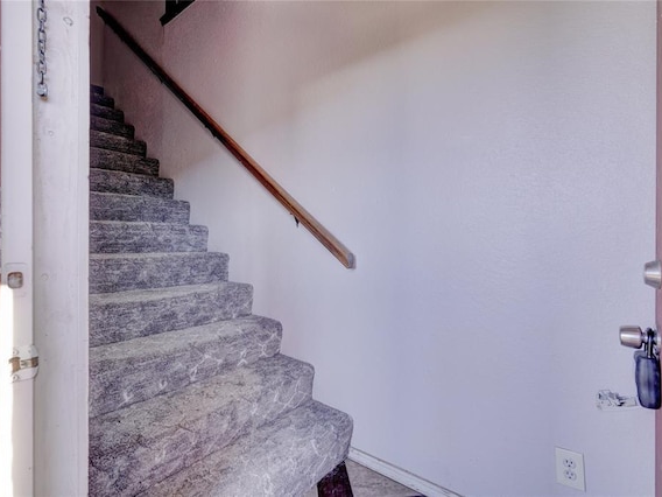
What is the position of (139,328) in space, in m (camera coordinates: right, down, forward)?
(-0.88, 0.36, 1.74)

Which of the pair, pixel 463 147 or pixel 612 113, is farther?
pixel 463 147

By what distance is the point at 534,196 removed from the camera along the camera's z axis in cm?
126

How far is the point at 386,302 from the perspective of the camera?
1.61 meters

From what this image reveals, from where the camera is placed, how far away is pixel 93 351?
5.01ft

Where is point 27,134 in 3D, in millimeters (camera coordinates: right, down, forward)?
(-374, -140, 467)

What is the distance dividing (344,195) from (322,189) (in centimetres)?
14

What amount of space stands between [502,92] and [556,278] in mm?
646

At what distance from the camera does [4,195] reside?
445 mm

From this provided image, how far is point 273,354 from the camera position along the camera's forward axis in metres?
2.00

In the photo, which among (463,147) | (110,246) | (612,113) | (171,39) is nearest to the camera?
(612,113)

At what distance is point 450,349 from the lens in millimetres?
1434

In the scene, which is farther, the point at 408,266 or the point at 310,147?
the point at 310,147

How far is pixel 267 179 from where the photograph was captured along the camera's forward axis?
1.96 m

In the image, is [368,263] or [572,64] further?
[368,263]

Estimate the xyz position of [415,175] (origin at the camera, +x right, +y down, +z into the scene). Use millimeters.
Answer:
(335, -289, 1512)

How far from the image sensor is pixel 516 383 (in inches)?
50.8

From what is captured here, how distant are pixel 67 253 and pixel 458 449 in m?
1.44

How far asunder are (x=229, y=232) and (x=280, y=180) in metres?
0.56

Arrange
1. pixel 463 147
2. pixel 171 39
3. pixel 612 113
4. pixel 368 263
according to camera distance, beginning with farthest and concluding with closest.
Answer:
1. pixel 171 39
2. pixel 368 263
3. pixel 463 147
4. pixel 612 113

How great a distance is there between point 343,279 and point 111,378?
989 millimetres

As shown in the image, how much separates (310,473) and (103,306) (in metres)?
1.12

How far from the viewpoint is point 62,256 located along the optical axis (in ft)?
1.65
